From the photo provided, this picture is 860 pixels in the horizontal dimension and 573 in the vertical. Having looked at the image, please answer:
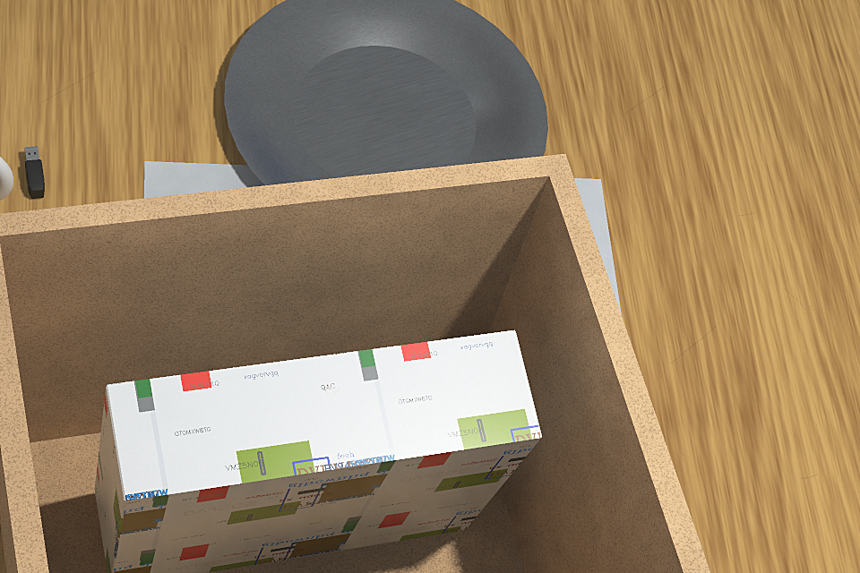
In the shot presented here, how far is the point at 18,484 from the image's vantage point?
2.490ft

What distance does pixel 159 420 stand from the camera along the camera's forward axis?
0.83m

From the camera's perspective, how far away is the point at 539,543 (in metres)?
0.98

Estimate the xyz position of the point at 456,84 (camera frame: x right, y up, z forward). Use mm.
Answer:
(18, 138, 1199)

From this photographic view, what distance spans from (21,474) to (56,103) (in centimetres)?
43.2

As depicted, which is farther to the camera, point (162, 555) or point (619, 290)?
point (619, 290)

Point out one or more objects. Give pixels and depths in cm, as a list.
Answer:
- box (309, 454): 84.3 cm
- plug (34, 173): 109.4 cm

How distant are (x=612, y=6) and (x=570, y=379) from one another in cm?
44.5

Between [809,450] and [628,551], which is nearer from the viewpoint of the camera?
[628,551]

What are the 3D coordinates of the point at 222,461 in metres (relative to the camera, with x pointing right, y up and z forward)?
(-0.098, -0.083, 0.833)

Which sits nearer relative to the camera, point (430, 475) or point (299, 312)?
point (430, 475)

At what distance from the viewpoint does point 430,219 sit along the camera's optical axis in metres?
0.91

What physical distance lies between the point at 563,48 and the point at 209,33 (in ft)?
0.81

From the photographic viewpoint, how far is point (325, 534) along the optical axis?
3.154 feet

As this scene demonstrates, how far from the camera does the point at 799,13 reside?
1.30 metres

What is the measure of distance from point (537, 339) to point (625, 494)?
0.13 m

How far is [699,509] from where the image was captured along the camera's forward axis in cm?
106.1

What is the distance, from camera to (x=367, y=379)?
0.86 m
